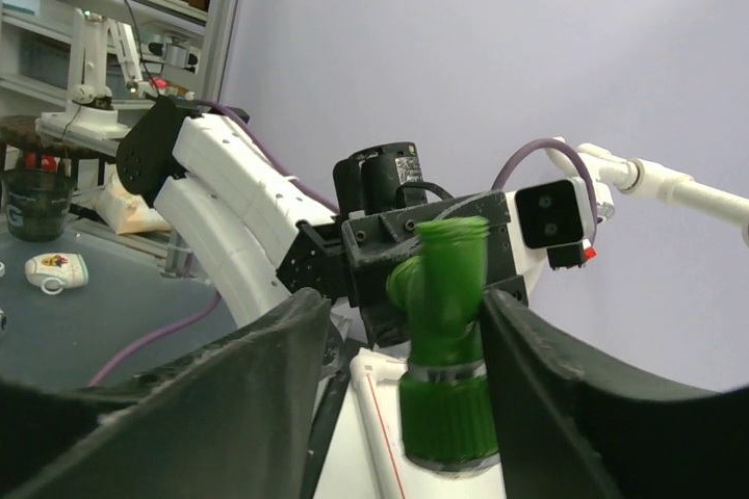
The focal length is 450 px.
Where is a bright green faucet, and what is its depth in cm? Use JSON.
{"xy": [437, 283], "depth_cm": 13.1}
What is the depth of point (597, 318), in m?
0.73
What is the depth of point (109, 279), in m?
0.65
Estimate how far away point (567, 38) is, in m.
0.60
